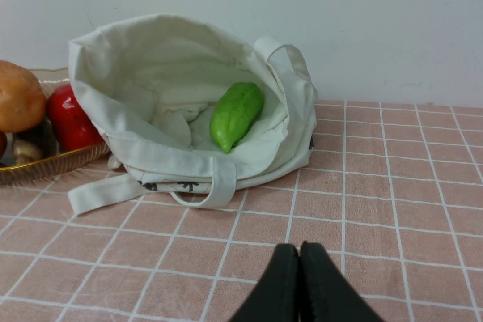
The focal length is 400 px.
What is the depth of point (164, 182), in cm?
36.3
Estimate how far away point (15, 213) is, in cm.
37.0
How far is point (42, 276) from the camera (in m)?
0.312
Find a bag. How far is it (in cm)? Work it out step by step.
Location: (138, 147)
Opposite edges: (89, 116), (314, 104)
Size in the image = √((314 − 89)² + (116 − 104)²) = 225 px
Physical size ≈ 21.3 cm
Distance = focal length × physical size ÷ size in the image = 400 × 21.3 ÷ 225 = 37.9 cm
